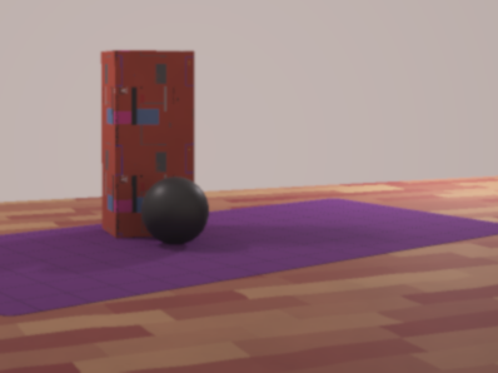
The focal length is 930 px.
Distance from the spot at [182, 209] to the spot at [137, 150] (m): 0.08 metres
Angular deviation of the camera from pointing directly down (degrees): 83 degrees
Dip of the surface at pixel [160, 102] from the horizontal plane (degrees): 90 degrees
